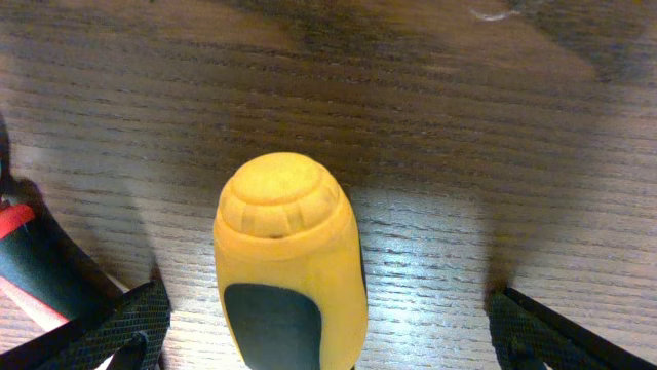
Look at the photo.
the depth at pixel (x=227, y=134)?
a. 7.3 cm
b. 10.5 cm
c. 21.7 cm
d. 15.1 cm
a

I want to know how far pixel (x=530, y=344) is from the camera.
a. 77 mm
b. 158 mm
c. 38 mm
a

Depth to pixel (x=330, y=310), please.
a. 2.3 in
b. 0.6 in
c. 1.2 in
a

